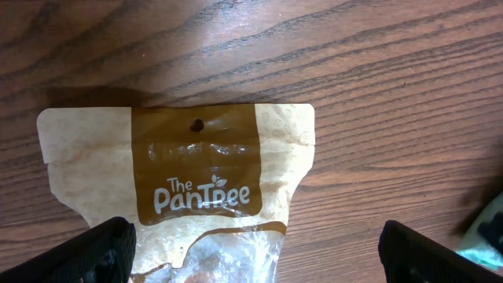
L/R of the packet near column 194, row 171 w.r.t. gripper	Left.
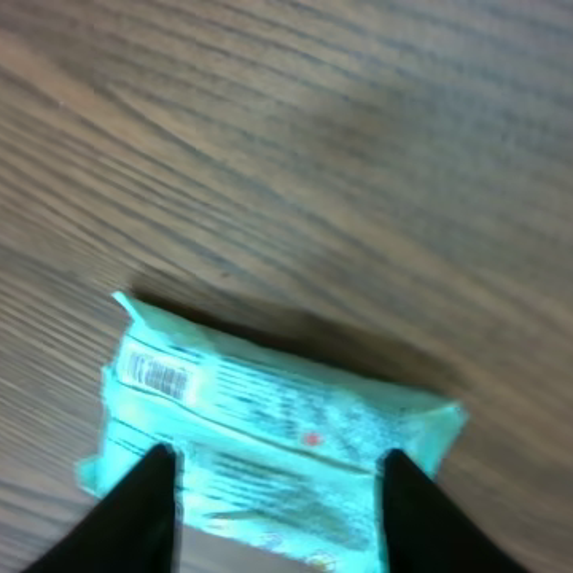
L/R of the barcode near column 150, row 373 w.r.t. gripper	Left.
